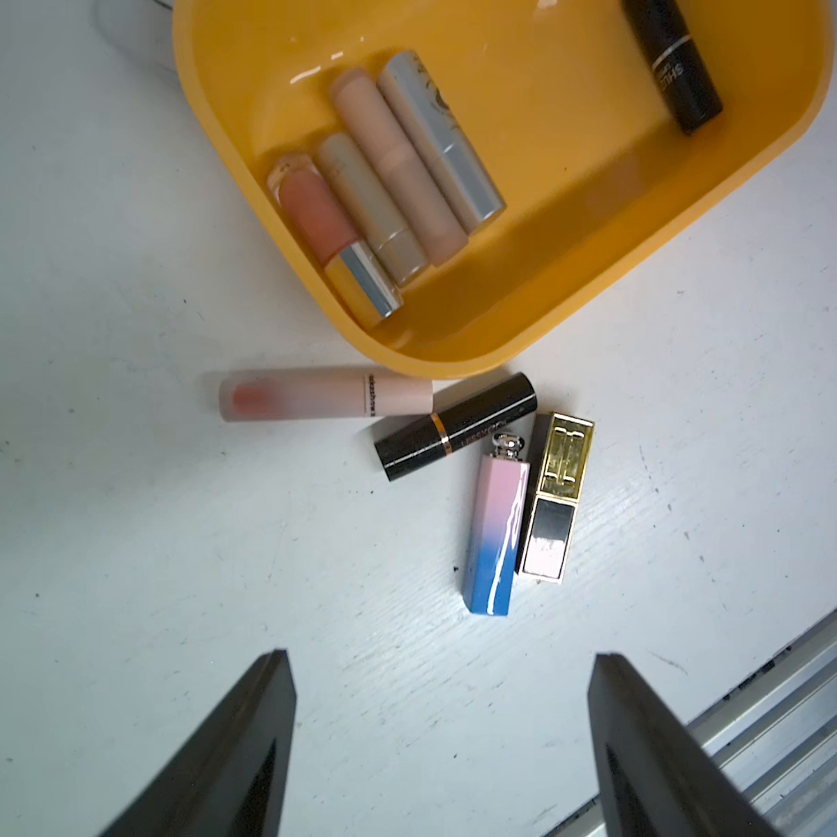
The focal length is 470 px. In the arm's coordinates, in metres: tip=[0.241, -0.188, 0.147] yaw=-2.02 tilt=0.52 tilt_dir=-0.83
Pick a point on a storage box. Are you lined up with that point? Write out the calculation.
Storage box: at (760, 152)
Where the gripper would land: (400, 525)
Offset right in the picture ≈ 0.139 m
Offset up in the picture ≈ 0.149 m
Picture right, in the arm's axes = (cos(yaw), sin(yaw)) = (cos(-2.02), sin(-2.02)) = (-0.434, -0.901)
Picture up, in the arm's axes = (-sin(yaw), cos(yaw)) = (0.901, -0.434)
Move = offset right × picture right + offset up × picture up = 0.139 × (-0.434, -0.901) + 0.149 × (0.901, -0.434) = (0.074, -0.190) m
New position = tip + move = (0.241, -0.188) + (0.074, -0.190) = (0.315, -0.378) m
Distance to move = √(0.074² + (-0.190)²) = 0.204 m
Lined up (within 0.02 m)? 0.204 ≥ 0.02, so no
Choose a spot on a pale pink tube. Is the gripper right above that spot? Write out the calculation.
Pale pink tube: at (326, 394)
Where the gripper would land: (400, 525)
Offset right in the picture ≈ -0.034 m
Offset up in the picture ≈ 0.059 m
Picture right, in the arm's axes = (cos(yaw), sin(yaw)) = (cos(-2.02), sin(-2.02)) = (-0.434, -0.901)
Picture up, in the arm's axes = (-sin(yaw), cos(yaw)) = (0.901, -0.434)
Move = offset right × picture right + offset up × picture up = -0.034 × (-0.434, -0.901) + 0.059 × (0.901, -0.434) = (0.068, 0.005) m
New position = tip + move = (0.241, -0.188) + (0.068, 0.005) = (0.309, -0.183) m
Distance to move = √(0.068² + 0.005²) = 0.068 m
Lined up (within 0.02 m)? 0.068 ≥ 0.02, so no
